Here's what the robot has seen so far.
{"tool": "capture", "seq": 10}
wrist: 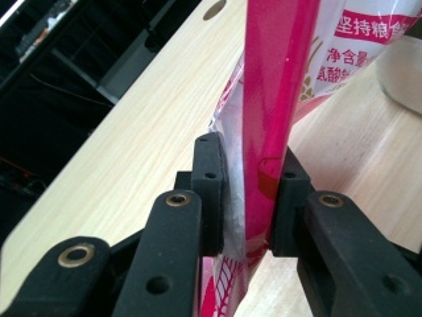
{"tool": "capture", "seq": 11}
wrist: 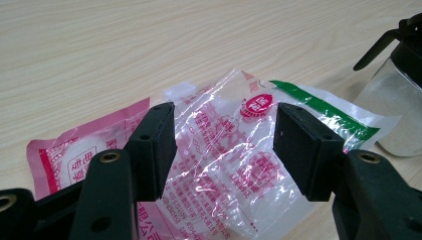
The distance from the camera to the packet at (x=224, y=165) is 15.5 centimeters.
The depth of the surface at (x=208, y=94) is 17.1 centimeters.
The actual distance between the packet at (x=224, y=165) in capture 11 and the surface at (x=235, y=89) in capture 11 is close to 6.3 centimeters.
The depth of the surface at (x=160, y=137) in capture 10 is 36.6 centimeters.
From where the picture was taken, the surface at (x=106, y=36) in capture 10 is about 189.7 centimeters away.
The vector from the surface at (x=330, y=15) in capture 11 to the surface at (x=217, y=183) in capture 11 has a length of 36.2 centimeters.
